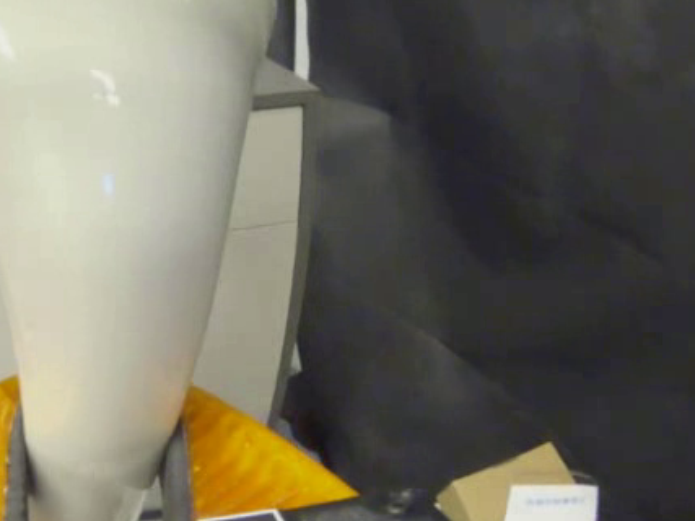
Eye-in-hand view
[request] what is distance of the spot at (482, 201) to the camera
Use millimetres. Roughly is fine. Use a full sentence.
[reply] The image puts the spot at (482, 201) at a depth of 805 millimetres.
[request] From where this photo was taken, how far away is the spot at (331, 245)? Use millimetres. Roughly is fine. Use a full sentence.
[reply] The range from the camera to the spot at (331, 245) is 1220 millimetres.
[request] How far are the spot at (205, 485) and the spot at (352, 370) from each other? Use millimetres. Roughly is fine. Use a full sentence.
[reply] distance from the spot at (205, 485) to the spot at (352, 370) is roughly 1180 millimetres
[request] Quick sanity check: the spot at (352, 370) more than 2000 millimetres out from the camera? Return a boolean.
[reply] false
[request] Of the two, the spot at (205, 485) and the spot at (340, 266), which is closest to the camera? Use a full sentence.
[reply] Of the spot at (205, 485) and the spot at (340, 266), nearest the camera position is the spot at (205, 485).
